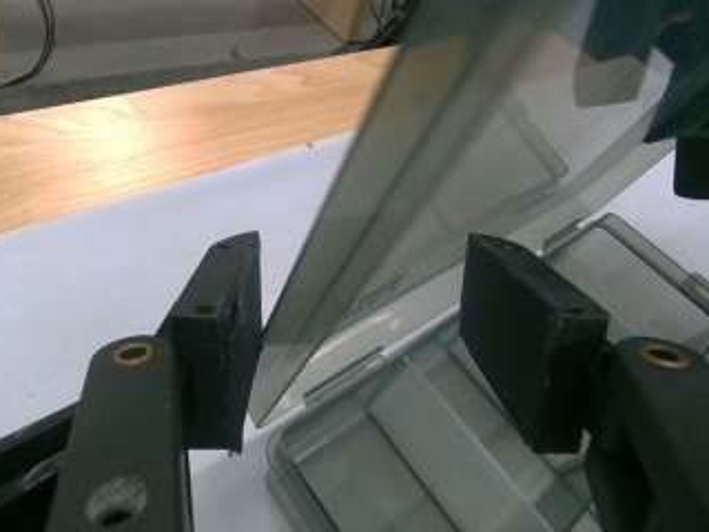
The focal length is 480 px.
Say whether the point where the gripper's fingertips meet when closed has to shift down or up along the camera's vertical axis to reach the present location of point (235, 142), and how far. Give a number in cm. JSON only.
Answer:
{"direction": "up", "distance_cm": 8.1}

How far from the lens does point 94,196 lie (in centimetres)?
23.1

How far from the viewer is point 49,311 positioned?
0.554ft

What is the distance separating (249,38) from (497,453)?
5.546 feet

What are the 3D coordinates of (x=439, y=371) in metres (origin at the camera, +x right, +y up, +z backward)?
(0.035, -0.044, -0.204)

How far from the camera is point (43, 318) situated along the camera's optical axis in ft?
0.547

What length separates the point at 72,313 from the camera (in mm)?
171

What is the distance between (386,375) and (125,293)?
10.6 centimetres

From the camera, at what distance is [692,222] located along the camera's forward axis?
0.330 m

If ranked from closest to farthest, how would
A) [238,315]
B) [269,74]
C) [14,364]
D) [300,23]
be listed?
[238,315]
[14,364]
[269,74]
[300,23]

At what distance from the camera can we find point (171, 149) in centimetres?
26.7

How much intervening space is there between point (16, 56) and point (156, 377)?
157.8 centimetres

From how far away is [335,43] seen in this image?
1.725m

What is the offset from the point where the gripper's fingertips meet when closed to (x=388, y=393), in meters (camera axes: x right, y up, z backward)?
(0.011, -0.038, -0.054)

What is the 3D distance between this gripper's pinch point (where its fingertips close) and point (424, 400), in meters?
0.058

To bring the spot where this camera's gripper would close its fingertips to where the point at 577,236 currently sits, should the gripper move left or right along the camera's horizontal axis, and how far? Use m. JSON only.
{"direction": "right", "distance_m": 0.105}

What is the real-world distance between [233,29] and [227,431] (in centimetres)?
177.8

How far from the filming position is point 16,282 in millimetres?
172

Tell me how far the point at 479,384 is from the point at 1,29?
5.121 feet

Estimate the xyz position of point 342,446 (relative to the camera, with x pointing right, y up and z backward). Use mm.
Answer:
(-5, -64, -171)

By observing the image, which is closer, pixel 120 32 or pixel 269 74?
pixel 269 74

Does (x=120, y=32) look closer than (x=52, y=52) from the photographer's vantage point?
No

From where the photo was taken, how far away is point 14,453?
0.061 meters

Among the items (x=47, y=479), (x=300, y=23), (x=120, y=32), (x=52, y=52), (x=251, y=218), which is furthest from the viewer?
(x=300, y=23)

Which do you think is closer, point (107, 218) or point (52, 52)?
point (107, 218)

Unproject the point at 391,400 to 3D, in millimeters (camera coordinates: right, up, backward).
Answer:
(12, -46, -168)

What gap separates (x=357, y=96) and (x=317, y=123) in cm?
5.1
